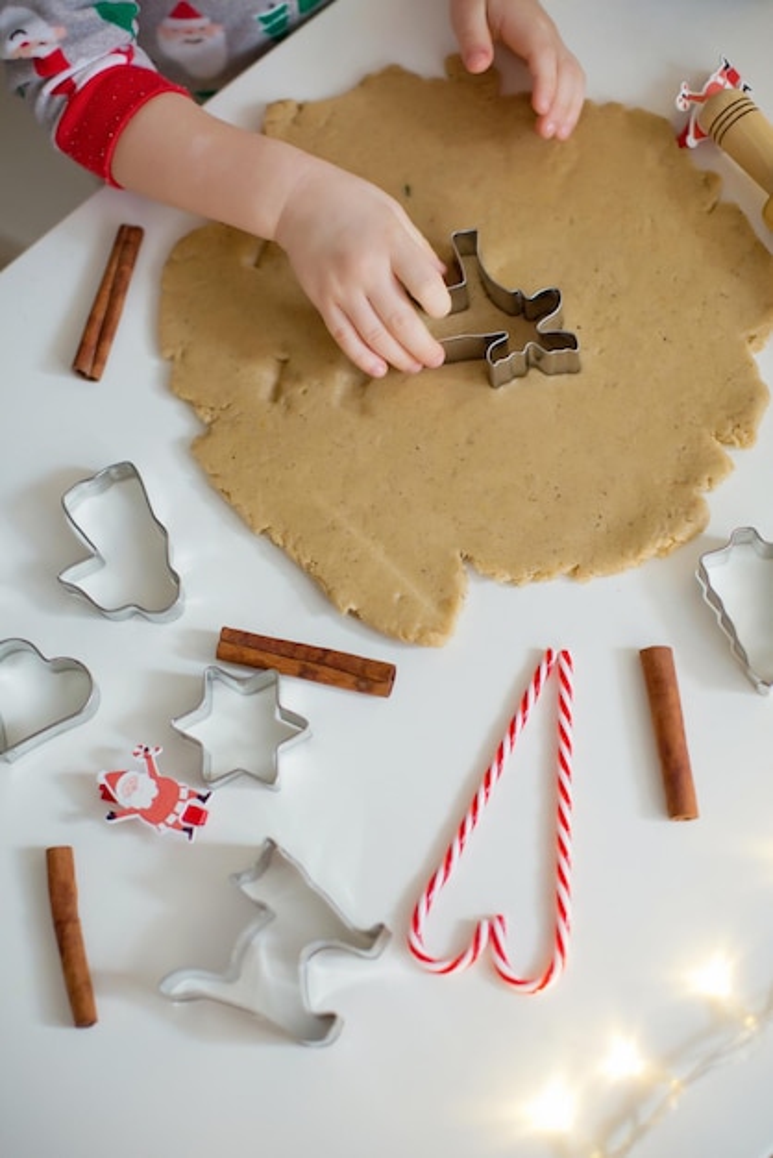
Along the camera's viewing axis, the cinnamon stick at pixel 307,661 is 31.3 inches out.
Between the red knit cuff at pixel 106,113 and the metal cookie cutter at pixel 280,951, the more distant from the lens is the red knit cuff.
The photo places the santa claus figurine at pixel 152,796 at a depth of 30.1 inches.
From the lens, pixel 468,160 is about 35.1 inches away.
